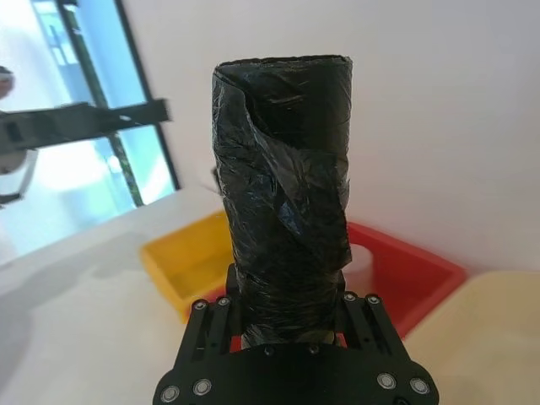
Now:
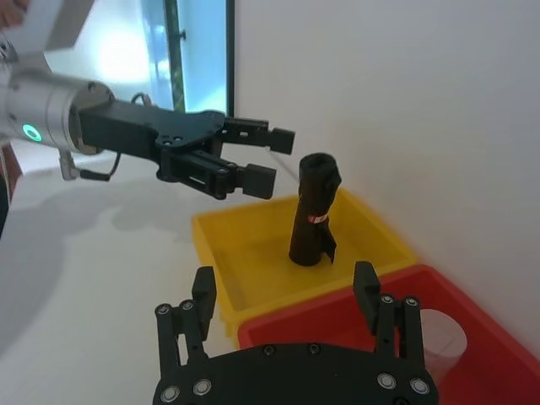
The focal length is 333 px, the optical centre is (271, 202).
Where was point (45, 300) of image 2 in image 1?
[18, 364]
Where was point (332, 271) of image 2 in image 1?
hidden
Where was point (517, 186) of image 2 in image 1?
[368, 129]
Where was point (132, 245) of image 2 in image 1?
[95, 296]
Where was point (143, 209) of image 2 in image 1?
[102, 266]
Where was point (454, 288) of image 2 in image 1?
[365, 229]
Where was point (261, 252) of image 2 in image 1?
[212, 265]
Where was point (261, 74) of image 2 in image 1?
[185, 129]
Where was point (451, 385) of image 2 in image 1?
[385, 305]
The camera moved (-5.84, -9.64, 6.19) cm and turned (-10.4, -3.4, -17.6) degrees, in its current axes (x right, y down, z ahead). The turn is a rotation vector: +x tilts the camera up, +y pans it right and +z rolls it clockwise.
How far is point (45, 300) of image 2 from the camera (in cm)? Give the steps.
In image 1: (18, 364)
Lens distortion: small
With the camera's turn undone = (18, 364) rotated by (10.4, 3.4, 17.6) degrees = (34, 219)
Disparity in y = 219 - 300 = -81 px
Pixels from centre = 219 - 202 = 17 px
Depth = (focal length * move down - pixels from centre * move ahead) / disparity = (333 * (-9.64) - 17 * 6.19) / (-81) = (-3210.12 - 105.23) / (-81) = -3315.35 / (-81) = 40.9 cm
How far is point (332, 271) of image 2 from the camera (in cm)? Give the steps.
In image 1: hidden, so can't triangulate
Depth by eye ~ 45.3 cm
